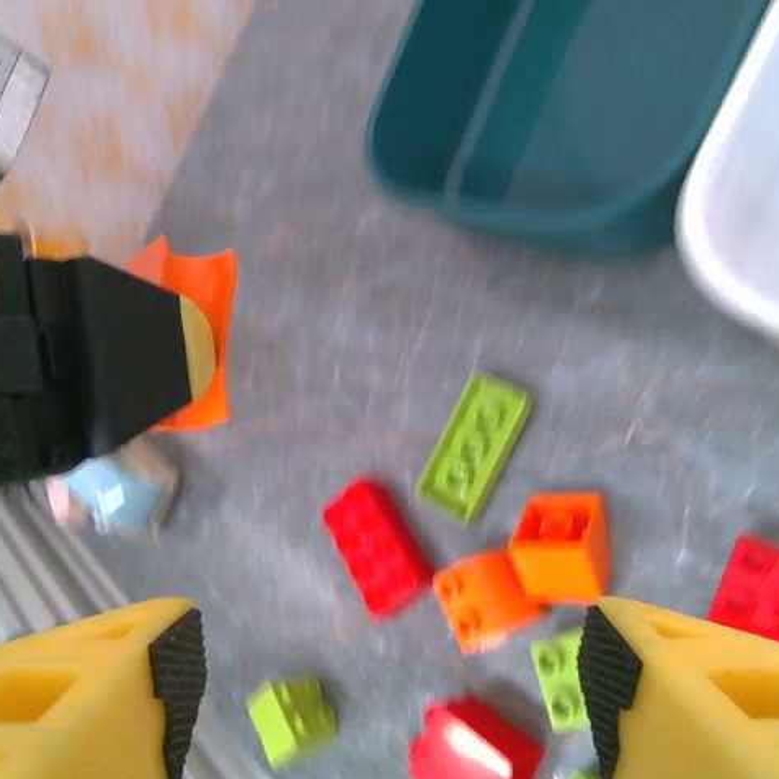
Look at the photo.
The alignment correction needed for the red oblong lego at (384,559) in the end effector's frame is 0.002m left and 0.134m down.
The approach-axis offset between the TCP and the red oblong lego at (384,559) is 0.168m.
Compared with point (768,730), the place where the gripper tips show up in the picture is higher.
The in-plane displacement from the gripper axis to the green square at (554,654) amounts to 0.063m right and 0.127m down.
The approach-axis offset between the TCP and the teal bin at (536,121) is 0.297m.
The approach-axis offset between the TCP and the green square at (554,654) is 0.106m.
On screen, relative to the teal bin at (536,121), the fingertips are lower.
